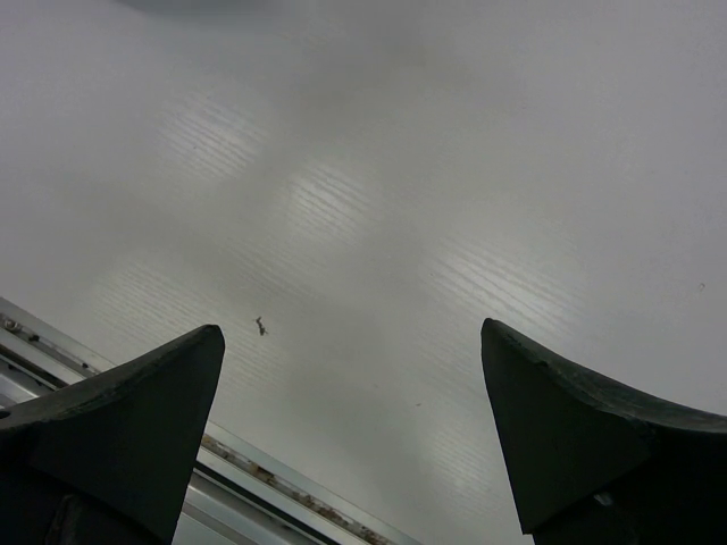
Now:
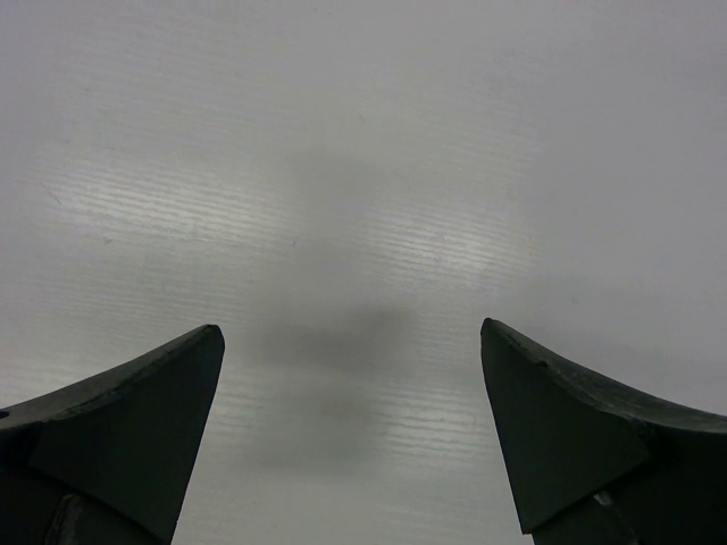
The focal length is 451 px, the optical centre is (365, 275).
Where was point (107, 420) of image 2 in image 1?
on the gripper
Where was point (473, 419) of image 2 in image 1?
[605, 275]
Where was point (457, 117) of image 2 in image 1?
[663, 63]
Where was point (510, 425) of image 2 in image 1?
on the gripper
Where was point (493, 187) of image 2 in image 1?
[673, 119]
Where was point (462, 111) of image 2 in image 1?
[669, 61]
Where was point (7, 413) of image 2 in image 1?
on the gripper
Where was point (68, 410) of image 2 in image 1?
on the gripper
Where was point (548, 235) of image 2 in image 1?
[703, 165]
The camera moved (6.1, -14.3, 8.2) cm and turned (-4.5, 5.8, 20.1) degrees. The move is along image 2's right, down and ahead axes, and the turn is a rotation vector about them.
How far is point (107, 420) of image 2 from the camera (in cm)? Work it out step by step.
Match in image 1: it moves with the camera, so can't triangulate
Depth ≈ 8.3 cm
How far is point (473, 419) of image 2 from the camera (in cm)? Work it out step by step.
Match in image 1: (605, 275)
Lens distortion: small
Without the rotation = (605, 275) rotated by (4.5, -5.8, -20.1) degrees = (532, 169)
Shift in y = 169 − 419 = -250 px
Pixels from centre = 169 − 275 = -106 px
Depth = (focal length × move down − pixels from centre × move ahead) ÷ shift = (451 × (-14.3) − (-106) × 8.2) ÷ (-250) = (-6449.3 − (-869.2)) ÷ (-250) = -5580.1 ÷ (-250) = 22.3 cm
